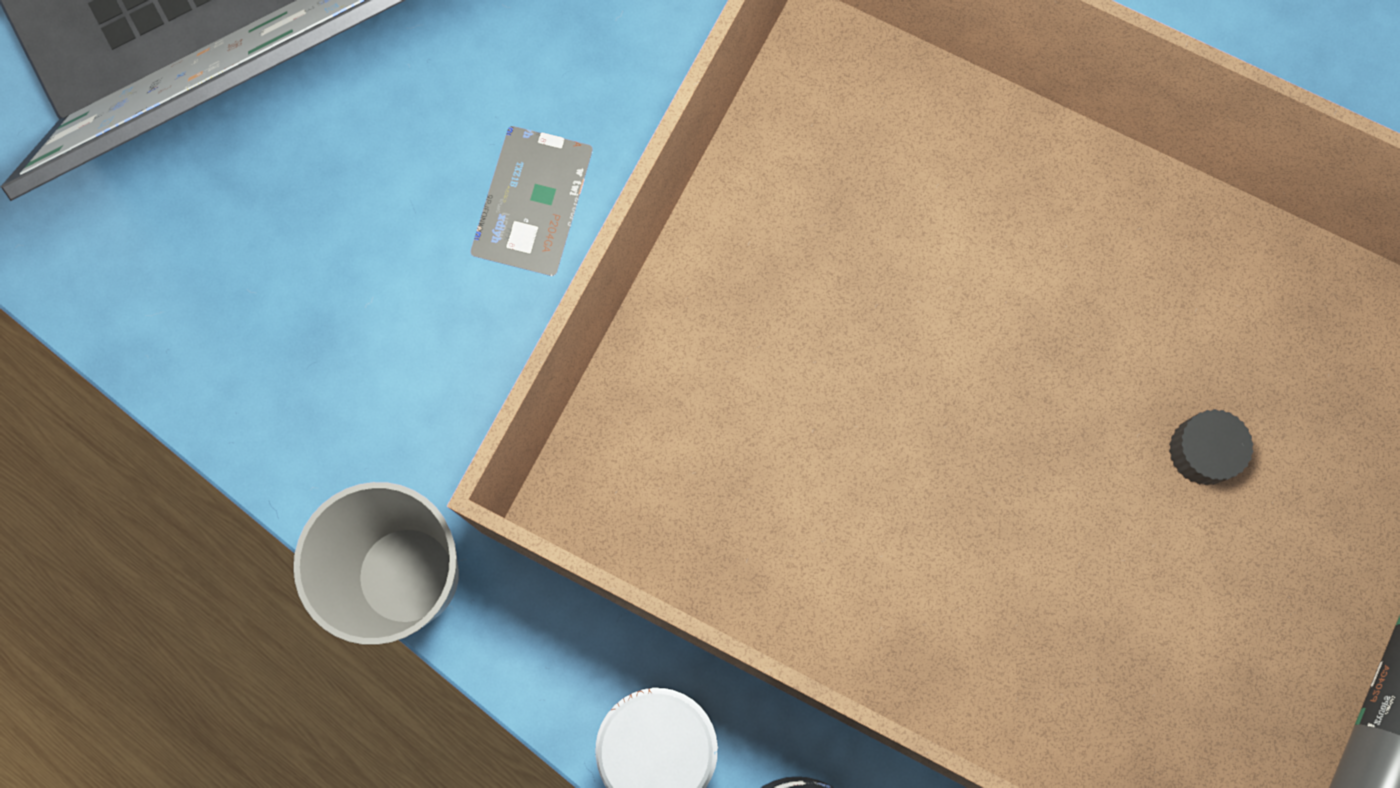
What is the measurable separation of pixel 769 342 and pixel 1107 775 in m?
0.31

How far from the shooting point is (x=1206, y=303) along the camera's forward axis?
85.3 cm

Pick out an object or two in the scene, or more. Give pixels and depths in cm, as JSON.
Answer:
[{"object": "cup", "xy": [375, 563], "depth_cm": 81.9}, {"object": "card", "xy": [531, 201], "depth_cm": 86.8}]

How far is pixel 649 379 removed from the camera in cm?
84.3

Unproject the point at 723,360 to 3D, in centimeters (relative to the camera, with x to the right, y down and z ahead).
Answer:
(1.4, -2.0, 84.5)

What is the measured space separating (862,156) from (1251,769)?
0.42m

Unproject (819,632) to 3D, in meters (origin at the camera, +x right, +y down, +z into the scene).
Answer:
(0.068, 0.135, 0.812)

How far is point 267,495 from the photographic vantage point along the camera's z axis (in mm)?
831

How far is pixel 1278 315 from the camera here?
85.2 cm

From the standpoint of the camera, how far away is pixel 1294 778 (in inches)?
31.35

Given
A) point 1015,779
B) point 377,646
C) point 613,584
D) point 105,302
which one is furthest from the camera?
point 377,646

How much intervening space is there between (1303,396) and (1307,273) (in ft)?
0.25

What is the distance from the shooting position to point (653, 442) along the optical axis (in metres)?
0.83

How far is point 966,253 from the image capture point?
0.86m

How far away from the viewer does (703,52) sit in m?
0.76

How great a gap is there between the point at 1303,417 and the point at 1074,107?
228 millimetres

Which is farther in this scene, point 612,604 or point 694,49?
point 694,49
